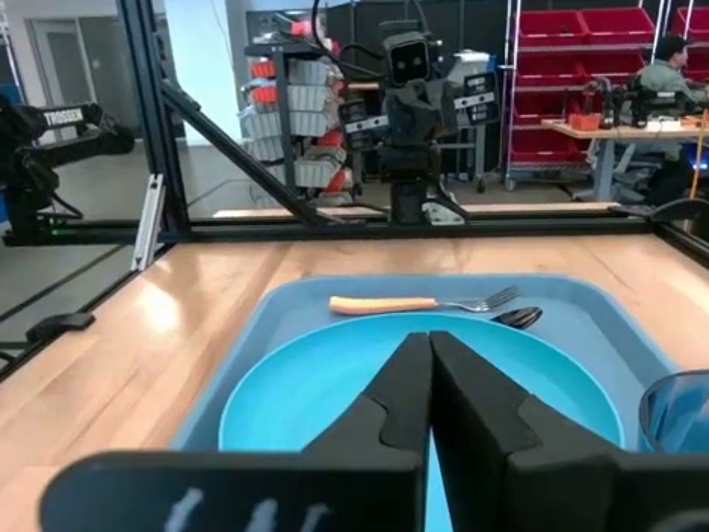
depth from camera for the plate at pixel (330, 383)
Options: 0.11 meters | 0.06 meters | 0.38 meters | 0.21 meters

0.38 meters

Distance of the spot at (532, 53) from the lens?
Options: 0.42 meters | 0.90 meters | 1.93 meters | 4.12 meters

4.12 meters

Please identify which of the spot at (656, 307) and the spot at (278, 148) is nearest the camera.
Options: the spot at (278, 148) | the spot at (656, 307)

the spot at (656, 307)

